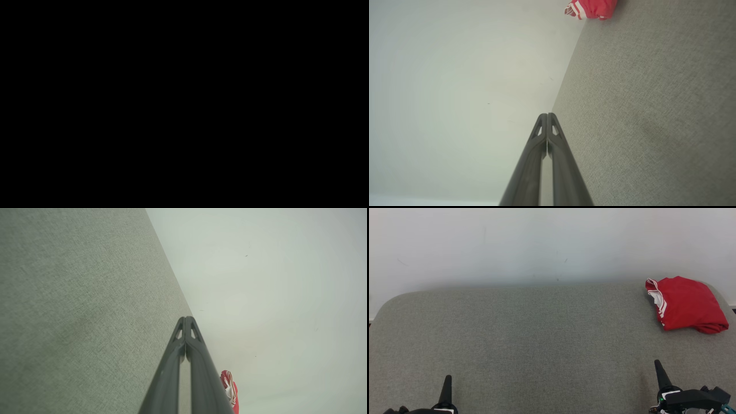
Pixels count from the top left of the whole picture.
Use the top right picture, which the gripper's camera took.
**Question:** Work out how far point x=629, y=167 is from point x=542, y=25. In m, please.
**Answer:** around 0.525 m

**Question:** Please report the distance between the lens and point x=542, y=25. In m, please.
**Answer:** around 0.499 m

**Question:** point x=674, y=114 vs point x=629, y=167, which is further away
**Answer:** point x=629, y=167

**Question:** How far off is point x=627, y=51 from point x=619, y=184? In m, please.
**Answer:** around 0.185 m

